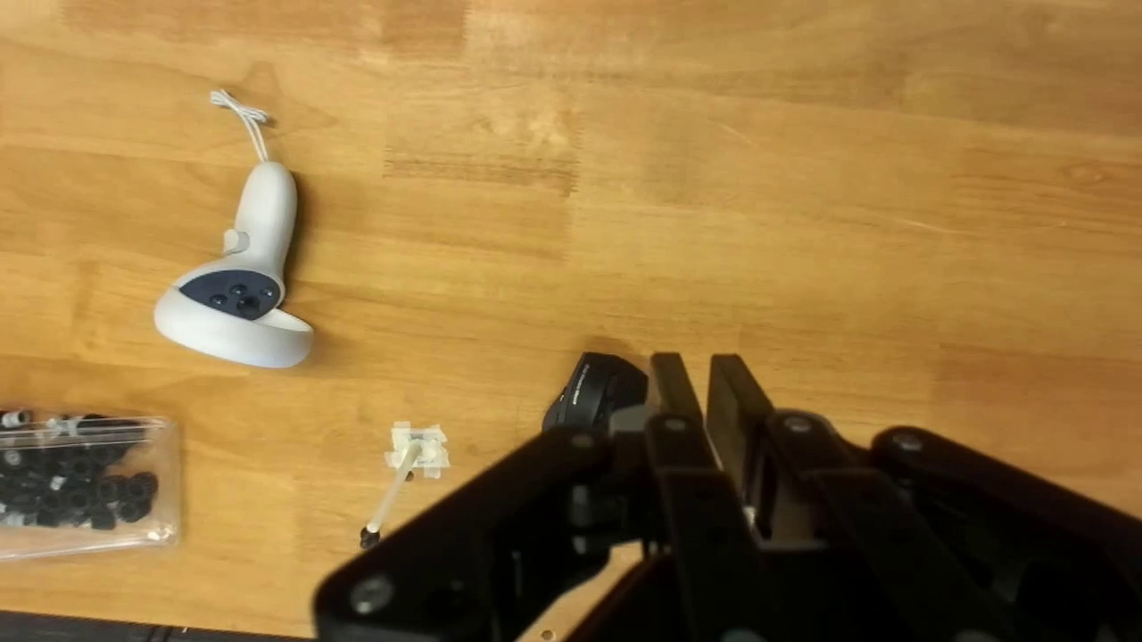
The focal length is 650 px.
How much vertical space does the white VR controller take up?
92 mm.

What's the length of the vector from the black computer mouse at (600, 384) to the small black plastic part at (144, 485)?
357 mm.

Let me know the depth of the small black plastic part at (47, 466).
494 mm.

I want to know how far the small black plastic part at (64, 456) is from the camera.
494 mm.

